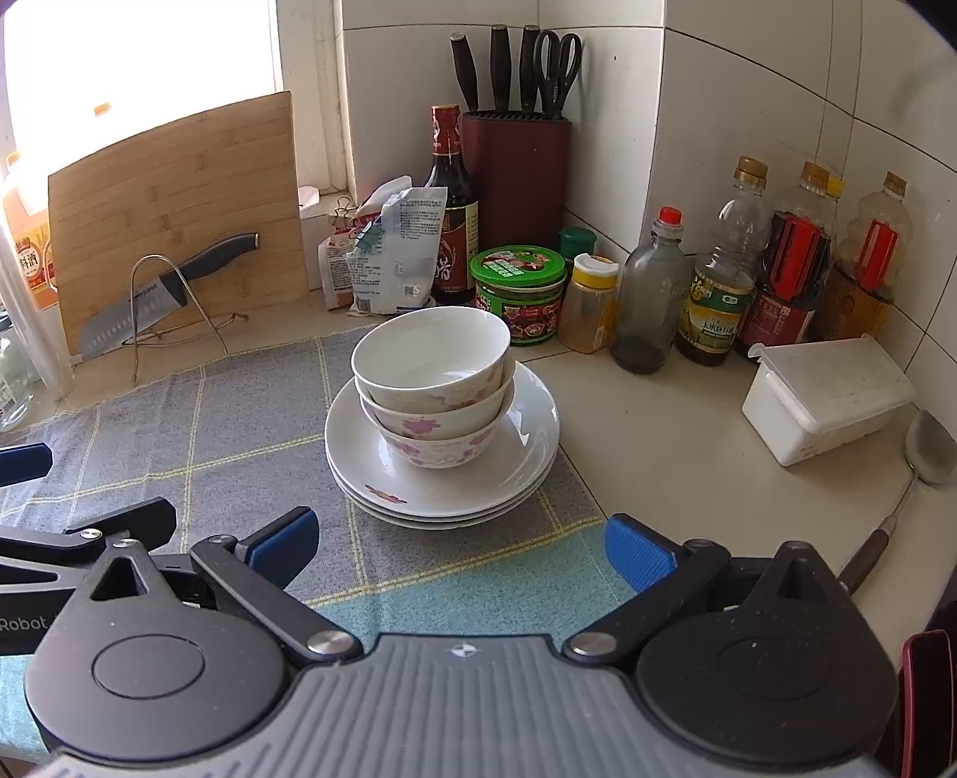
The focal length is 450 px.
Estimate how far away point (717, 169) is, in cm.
35.9
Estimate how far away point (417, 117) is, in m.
0.478
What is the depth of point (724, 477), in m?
0.351
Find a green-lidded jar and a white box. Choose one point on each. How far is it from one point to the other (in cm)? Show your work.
Green-lidded jar: at (518, 294), depth: about 44.1 cm
White box: at (829, 395), depth: about 31.3 cm
Offset in the image plane: about 30.6 cm
Depth offset = 44.1 - 31.3 = 12.8 cm
Total distance = sqrt(offset in the image plane^2 + depth offset^2) = sqrt(30.6^2 + 12.8^2) = 33.2 cm
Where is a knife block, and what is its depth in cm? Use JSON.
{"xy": [518, 174], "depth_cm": 46.5}
